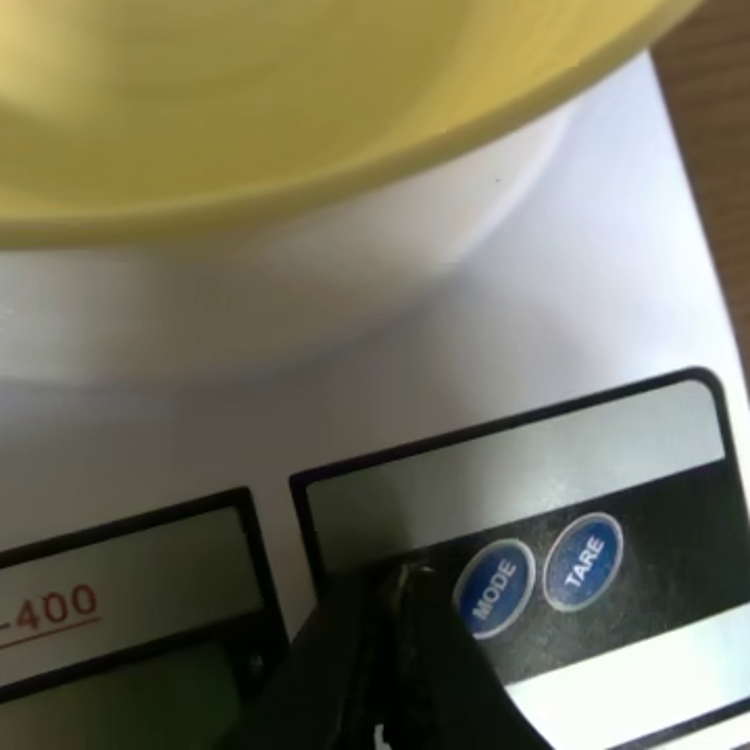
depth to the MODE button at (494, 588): 9.9 centimetres
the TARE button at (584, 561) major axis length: 1.6 centimetres
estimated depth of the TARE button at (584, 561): 10.2 centimetres
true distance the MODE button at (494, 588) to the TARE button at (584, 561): 1.5 centimetres
